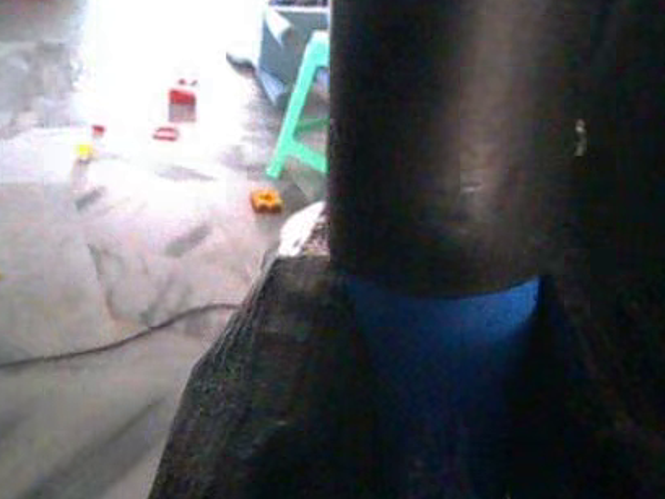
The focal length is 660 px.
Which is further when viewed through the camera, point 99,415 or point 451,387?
point 99,415

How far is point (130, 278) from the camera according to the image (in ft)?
4.375

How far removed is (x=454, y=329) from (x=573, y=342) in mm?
11

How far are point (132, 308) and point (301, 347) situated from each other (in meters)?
1.268

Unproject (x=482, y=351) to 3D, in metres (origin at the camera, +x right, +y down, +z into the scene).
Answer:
(0.015, 0.010, 0.068)

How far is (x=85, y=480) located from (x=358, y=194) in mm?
1027

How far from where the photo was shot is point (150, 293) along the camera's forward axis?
131.3cm

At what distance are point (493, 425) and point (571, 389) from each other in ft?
0.046

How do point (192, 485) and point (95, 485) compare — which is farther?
point (95, 485)

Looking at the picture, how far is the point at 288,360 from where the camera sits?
6.2 centimetres

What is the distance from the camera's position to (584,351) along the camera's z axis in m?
0.063

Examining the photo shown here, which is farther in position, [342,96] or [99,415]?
[99,415]

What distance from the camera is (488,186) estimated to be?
0.060 meters

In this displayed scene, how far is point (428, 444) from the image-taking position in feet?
0.246

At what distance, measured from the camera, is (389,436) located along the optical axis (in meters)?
0.076

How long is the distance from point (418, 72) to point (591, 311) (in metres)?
0.030

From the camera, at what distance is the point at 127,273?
1345mm

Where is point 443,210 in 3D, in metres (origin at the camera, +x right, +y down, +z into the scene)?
(0.010, -0.004, 0.061)

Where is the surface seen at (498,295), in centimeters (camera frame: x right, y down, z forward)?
(1.6, 0.4, 6.5)

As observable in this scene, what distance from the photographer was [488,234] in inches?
2.44
